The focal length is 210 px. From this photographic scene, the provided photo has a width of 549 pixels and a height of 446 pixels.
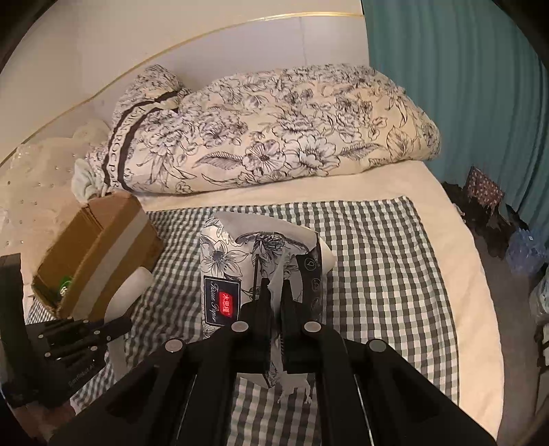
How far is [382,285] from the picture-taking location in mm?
280

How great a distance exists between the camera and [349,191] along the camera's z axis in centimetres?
45.6

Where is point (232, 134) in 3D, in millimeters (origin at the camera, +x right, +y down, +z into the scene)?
(-106, -243, 490)

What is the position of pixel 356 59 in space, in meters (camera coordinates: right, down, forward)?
(0.419, -0.873, 0.756)

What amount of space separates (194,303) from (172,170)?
0.368m

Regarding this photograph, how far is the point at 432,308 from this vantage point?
224 mm

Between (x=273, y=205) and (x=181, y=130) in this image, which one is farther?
(x=181, y=130)

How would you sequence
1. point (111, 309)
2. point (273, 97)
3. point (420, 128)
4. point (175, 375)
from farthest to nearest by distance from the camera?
point (273, 97)
point (420, 128)
point (111, 309)
point (175, 375)

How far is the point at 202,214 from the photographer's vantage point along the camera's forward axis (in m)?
0.485

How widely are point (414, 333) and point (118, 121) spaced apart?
955 mm

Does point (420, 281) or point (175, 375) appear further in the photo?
point (420, 281)

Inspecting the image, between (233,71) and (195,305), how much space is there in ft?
3.850

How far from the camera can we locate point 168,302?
12.86 inches

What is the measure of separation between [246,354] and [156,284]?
368mm

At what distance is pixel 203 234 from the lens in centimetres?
12.9

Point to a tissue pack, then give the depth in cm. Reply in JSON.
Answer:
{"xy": [236, 270], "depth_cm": 12.9}

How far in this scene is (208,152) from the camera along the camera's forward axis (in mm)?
489

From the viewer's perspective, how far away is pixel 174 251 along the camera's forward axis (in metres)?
0.415
